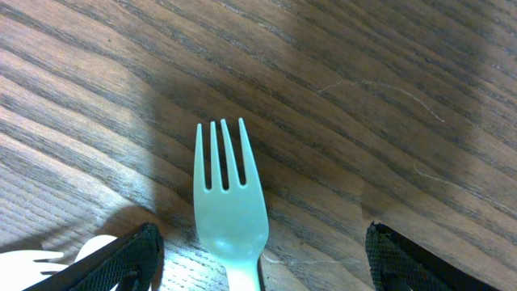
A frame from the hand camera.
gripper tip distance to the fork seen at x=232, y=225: 1.1 centimetres.
